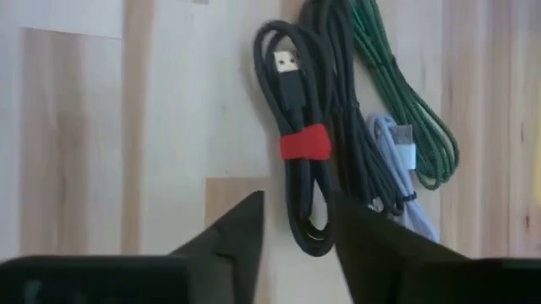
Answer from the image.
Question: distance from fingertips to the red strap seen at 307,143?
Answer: 0.047 meters

